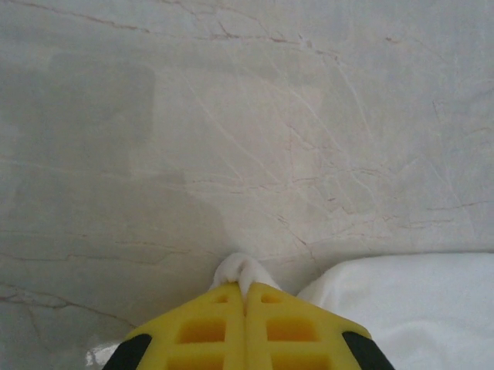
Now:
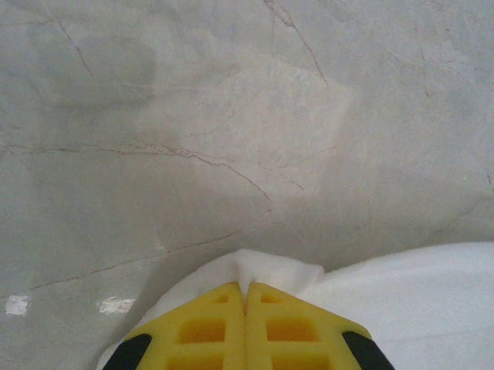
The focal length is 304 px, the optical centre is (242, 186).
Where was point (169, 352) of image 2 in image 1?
on the gripper
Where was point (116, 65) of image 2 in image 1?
out of view
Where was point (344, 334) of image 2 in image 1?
on the gripper
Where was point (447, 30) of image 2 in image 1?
[330, 200]
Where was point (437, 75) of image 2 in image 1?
[332, 251]
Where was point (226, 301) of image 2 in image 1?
on the gripper
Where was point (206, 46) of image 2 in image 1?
out of view
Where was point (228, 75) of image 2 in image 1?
out of view
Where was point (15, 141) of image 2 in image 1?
out of view
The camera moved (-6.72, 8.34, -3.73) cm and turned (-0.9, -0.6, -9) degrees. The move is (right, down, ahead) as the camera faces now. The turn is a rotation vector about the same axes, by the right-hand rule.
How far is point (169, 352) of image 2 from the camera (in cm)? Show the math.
In image 1: it moves with the camera, so can't triangulate
Depth by eye: about 5.8 cm
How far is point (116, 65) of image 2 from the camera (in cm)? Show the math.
In image 1: out of view, so can't triangulate
Depth by eye: about 9.6 cm
